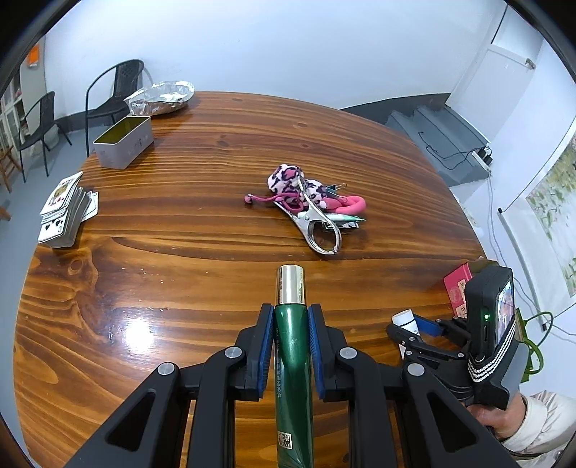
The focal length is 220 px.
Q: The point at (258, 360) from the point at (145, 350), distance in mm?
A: Looks like 188 mm.
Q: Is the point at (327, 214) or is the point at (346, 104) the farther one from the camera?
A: It's the point at (346, 104).
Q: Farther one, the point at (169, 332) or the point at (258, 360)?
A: The point at (169, 332) is deeper.
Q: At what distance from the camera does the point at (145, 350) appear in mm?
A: I'd say 179 mm.
